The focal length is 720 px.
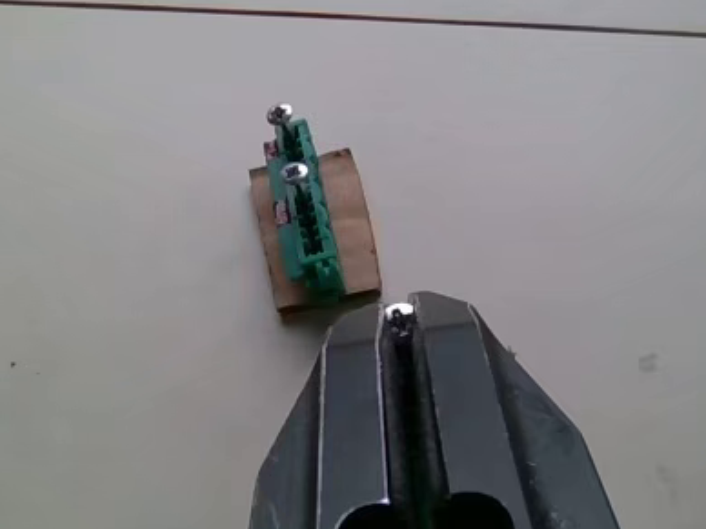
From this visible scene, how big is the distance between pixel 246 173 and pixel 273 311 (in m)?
0.040

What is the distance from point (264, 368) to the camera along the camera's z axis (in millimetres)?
150

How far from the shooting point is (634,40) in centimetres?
19.9

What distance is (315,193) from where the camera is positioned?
0.158 meters

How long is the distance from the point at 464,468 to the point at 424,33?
0.164 meters

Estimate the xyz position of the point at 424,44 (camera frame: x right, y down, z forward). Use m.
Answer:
(0.020, -0.062, 0.202)

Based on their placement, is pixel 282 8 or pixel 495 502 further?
pixel 282 8

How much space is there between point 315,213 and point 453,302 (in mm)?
75

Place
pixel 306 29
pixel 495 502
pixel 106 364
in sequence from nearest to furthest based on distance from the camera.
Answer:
1. pixel 495 502
2. pixel 106 364
3. pixel 306 29

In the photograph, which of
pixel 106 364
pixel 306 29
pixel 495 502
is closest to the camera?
pixel 495 502

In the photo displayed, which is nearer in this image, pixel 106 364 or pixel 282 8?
pixel 106 364

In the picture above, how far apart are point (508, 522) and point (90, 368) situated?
0.117m

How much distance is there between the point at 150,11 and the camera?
21.8 cm

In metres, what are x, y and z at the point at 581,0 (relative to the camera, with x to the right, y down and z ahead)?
(0.067, -0.077, 0.209)

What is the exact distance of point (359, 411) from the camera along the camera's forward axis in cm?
7.1

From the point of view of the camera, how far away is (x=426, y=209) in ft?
0.554

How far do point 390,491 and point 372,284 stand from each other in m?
0.094

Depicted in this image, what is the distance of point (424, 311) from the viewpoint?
3.23 inches

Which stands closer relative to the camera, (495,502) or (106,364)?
(495,502)

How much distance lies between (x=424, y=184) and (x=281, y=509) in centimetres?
11.9

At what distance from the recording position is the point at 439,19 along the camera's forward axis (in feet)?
0.682

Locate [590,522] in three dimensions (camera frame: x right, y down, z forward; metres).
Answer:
(0.020, 0.022, 0.060)

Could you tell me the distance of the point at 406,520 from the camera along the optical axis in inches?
2.48
